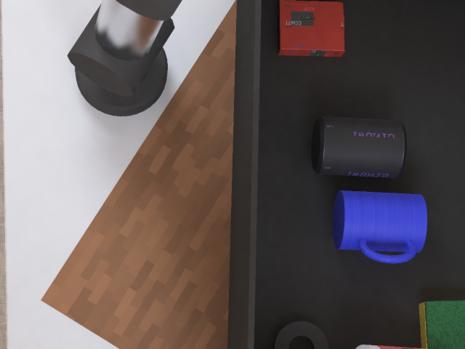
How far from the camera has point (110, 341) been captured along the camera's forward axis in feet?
4.207

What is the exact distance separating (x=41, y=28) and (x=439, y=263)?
0.605 meters

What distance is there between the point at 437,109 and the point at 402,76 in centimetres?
6.4

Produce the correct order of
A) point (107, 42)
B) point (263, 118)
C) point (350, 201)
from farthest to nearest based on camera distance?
point (263, 118) → point (350, 201) → point (107, 42)

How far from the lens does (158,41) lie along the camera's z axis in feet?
4.027

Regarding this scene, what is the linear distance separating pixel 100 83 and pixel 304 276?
354mm

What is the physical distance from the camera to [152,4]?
3.081ft

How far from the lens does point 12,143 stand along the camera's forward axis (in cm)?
132.6

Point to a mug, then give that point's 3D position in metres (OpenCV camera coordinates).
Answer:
(380, 224), at (0.182, 0.061, 1.274)

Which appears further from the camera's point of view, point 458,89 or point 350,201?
point 458,89

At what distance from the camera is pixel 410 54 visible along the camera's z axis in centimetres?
140.6

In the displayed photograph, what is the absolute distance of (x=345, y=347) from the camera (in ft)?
4.292

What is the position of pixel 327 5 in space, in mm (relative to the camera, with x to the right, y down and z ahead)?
(127, -225, 1382)

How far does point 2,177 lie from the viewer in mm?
2248

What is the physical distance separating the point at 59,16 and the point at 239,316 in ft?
1.578

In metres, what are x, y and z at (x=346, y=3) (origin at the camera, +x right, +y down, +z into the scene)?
(0.155, -0.232, 1.413)

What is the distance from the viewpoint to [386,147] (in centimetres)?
129.6

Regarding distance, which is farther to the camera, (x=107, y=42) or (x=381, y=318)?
(x=381, y=318)
